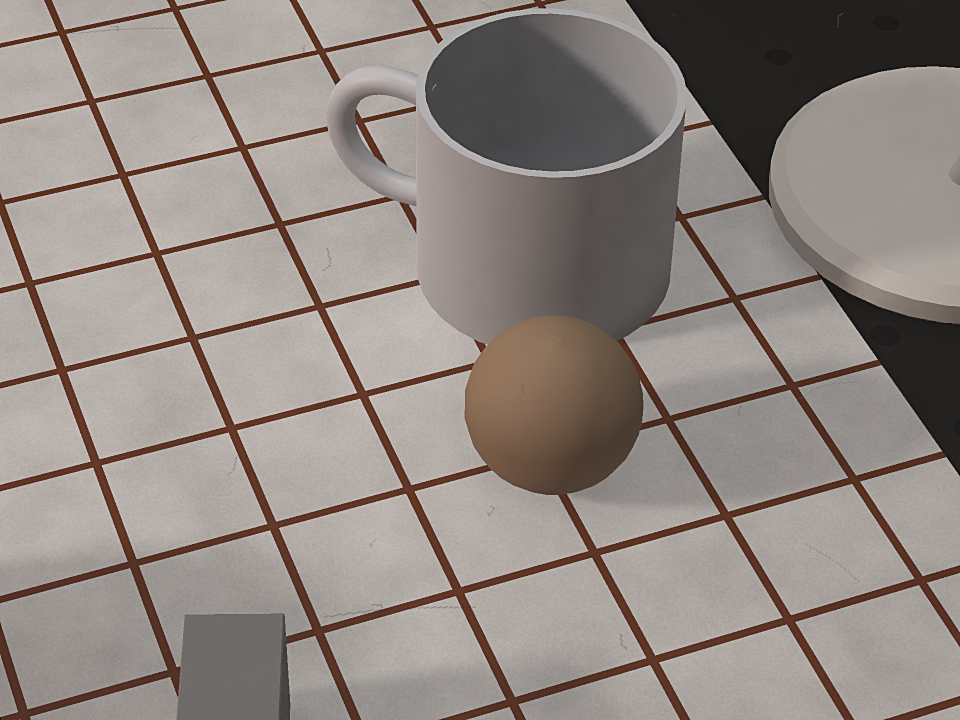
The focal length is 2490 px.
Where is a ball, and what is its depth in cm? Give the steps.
Location: (553, 405)
Endpoints: (554, 315), (554, 494)
Apparent size = 494 - 315 = 179 px
True size ~ 5.6 cm
Depth = focal length * true size / apparent size = 2490 * 5.6 / 179 = 77.9 cm
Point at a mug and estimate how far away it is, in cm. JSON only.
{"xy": [541, 120], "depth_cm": 88.3}
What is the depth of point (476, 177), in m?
0.798
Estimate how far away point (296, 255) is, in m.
0.878
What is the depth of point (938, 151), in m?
0.896
